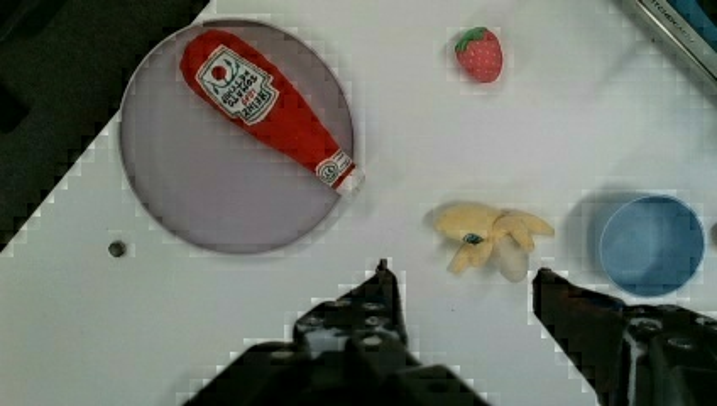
Q: How much distance separates the camera from the banana? Use a full sentence. It may not be in the frame, in which case answer "missing".
A: From the lens, the banana is about 573 millimeters away.
Q: Check whether the distance from the camera to point <229, 281> exceeds 1000 millimeters. (Y/N)
A: N
